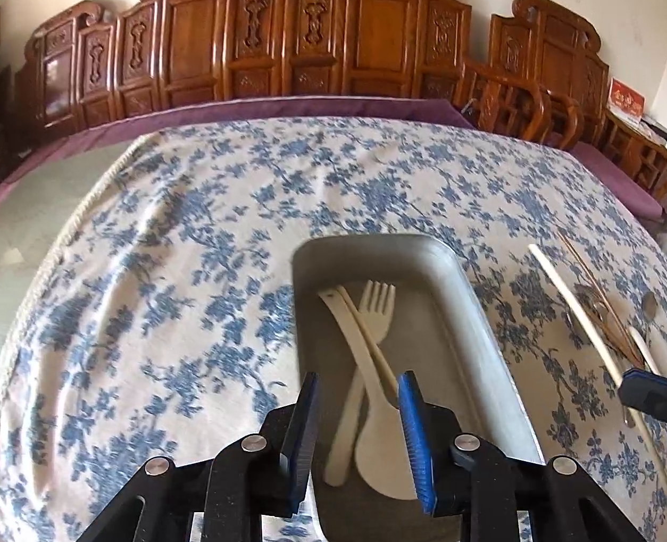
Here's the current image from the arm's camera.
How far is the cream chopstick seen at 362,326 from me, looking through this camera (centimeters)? 23.9cm
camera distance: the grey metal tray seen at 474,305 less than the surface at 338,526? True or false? false
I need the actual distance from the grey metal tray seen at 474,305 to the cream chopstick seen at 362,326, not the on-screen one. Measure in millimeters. 83mm
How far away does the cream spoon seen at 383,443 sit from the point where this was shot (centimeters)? 17.9cm
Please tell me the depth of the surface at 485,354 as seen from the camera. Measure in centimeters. 18.9cm
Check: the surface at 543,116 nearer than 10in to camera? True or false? false
